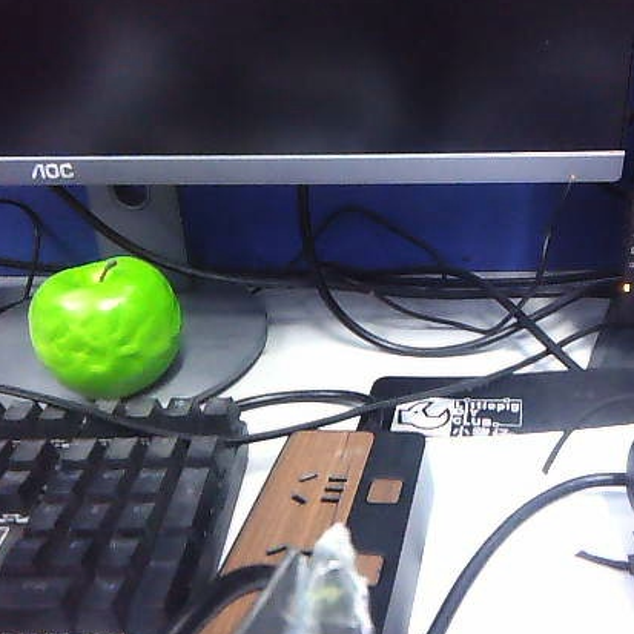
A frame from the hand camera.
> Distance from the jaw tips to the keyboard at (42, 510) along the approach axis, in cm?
13.6 centimeters
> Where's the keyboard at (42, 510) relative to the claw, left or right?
left
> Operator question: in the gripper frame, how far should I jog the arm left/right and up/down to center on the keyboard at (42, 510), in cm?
13.2 centimeters left, 15.3 centimeters down
